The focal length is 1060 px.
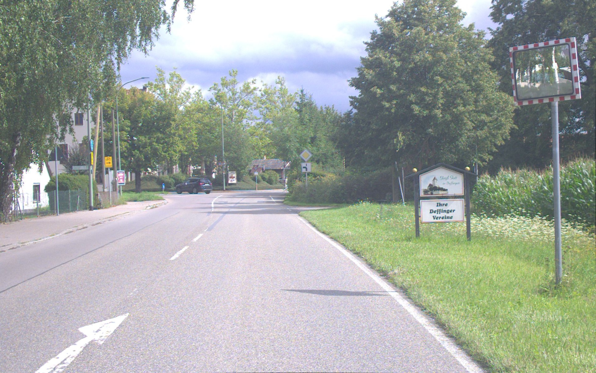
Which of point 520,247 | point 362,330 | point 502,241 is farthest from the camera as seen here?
point 502,241

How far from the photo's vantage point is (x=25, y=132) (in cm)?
3589

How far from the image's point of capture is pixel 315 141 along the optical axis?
72960mm

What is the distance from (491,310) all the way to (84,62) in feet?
67.0

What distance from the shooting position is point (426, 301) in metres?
11.9

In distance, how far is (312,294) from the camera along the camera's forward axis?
1296 centimetres

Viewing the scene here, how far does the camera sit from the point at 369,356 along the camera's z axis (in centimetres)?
871

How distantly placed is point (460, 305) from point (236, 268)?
599 centimetres

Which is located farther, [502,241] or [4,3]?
[502,241]

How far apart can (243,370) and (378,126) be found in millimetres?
42945

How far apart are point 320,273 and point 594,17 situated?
43578 mm

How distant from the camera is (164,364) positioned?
330 inches

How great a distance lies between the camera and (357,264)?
17.5 meters

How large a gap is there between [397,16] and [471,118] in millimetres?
6634

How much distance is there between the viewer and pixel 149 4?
30.1m

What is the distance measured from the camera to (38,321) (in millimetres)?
10743

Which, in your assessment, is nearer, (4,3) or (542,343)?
(542,343)

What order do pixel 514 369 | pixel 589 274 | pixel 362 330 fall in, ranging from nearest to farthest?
pixel 514 369, pixel 362 330, pixel 589 274

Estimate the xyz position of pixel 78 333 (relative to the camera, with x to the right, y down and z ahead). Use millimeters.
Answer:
(-2039, 1400, 9950)

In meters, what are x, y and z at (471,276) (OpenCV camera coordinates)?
(2.41, 1.27, 14.59)

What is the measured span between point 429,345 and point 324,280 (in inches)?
223

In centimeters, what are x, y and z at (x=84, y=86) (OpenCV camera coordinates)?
(-584, -263, 2935)

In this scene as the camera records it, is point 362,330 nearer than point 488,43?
Yes
